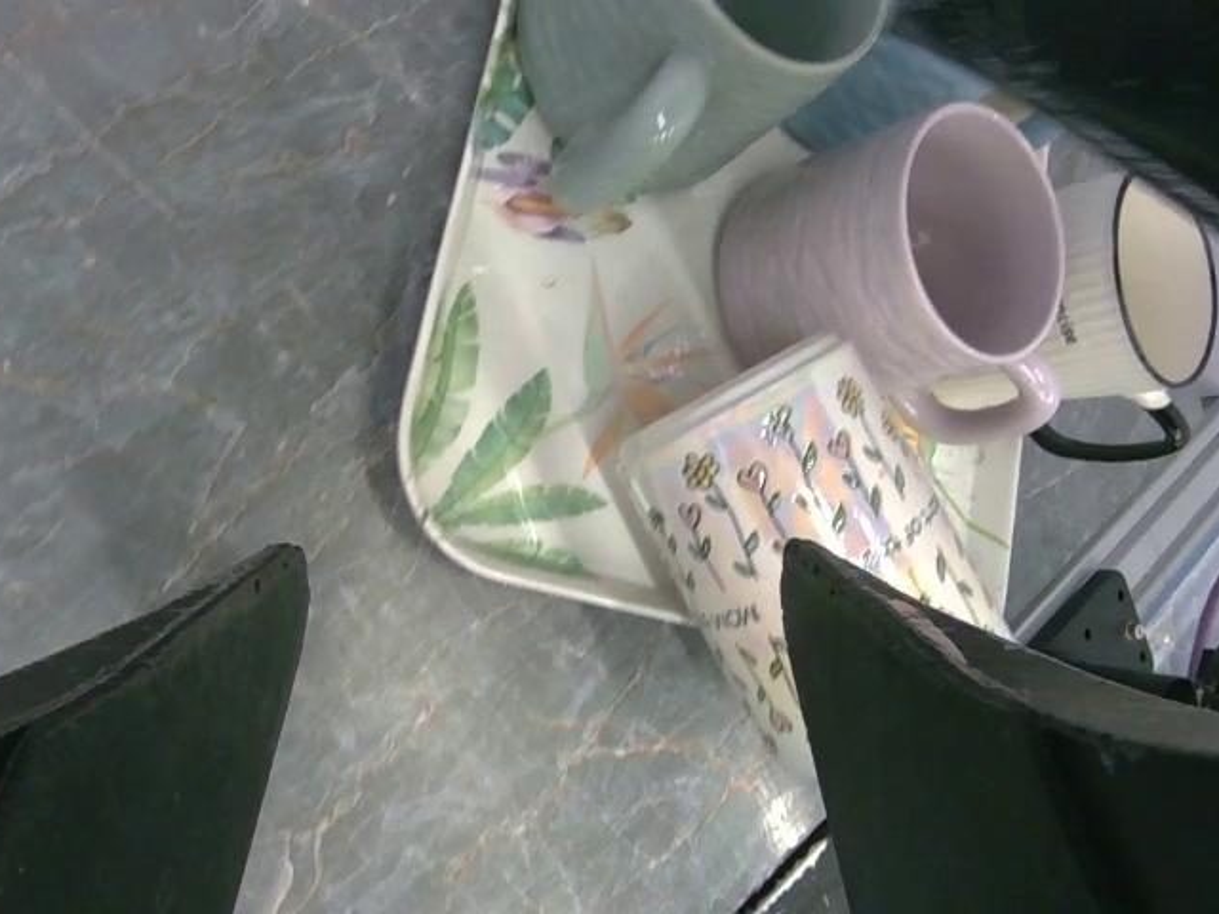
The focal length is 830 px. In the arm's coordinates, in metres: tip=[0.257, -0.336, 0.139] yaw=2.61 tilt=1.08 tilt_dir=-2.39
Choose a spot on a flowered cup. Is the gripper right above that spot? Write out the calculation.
Flowered cup: pixel (781, 461)
Going straight down, the gripper lands at: (354, 565)
Gap right in the image ≈ 0.097 m
Gap up in the image ≈ 0.028 m
Image right, in the arm's axes = (cos(yaw), sin(yaw)) = (cos(2.61), sin(2.61)) = (-0.862, 0.507)
Image up, in the arm's axes = (-sin(yaw), cos(yaw)) = (-0.507, -0.862)
Move = gap right · image right + gap up · image up = 0.097 · (-0.862, 0.507) + 0.028 · (-0.507, -0.862) = (-0.098, 0.025) m
Goal = tip + move = (0.257, -0.336) + (-0.098, 0.025) = (0.159, -0.311) m
Distance to move = √((-0.098)² + 0.025²) = 0.101 m
Lined up (within 0.02 m)? 0.101 ≥ 0.02, so no
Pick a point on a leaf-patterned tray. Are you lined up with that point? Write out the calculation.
Leaf-patterned tray: pixel (568, 347)
Going straight down, the gripper lands at: (354, 565)
Gap right in the image ≈ 0.074 m
Gap up in the image ≈ 0.078 m
Image right, in the arm's axes = (cos(yaw), sin(yaw)) = (cos(2.61), sin(2.61)) = (-0.862, 0.507)
Image up, in the arm's axes = (-sin(yaw), cos(yaw)) = (-0.507, -0.862)
Move = gap right · image right + gap up · image up = 0.074 · (-0.862, 0.507) + 0.078 · (-0.507, -0.862) = (-0.103, -0.030) m
Goal = tip + move = (0.257, -0.336) + (-0.103, -0.030) = (0.154, -0.366) m
Distance to move = √((-0.103)² + (-0.030)²) = 0.107 m
Lined up (within 0.02 m)? 0.107 ≥ 0.02, so no
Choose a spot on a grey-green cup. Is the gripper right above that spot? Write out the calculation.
Grey-green cup: pixel (669, 77)
Going straight down, the gripper lands at: (354, 565)
Gap right in the image ≈ 0.065 m
Gap up in the image ≈ 0.139 m
Image right, in the arm's axes = (cos(yaw), sin(yaw)) = (cos(2.61), sin(2.61)) = (-0.862, 0.507)
Image up, in the arm's axes = (-sin(yaw), cos(yaw)) = (-0.507, -0.862)
Move = gap right · image right + gap up · image up = 0.065 · (-0.862, 0.507) + 0.139 · (-0.507, -0.862) = (-0.127, -0.087) m
Goal = tip + move = (0.257, -0.336) + (-0.127, -0.087) = (0.130, -0.423) m
Distance to move = √((-0.127)² + (-0.087)²) = 0.154 m
Lined up (within 0.02 m)? 0.154 ≥ 0.02, so no
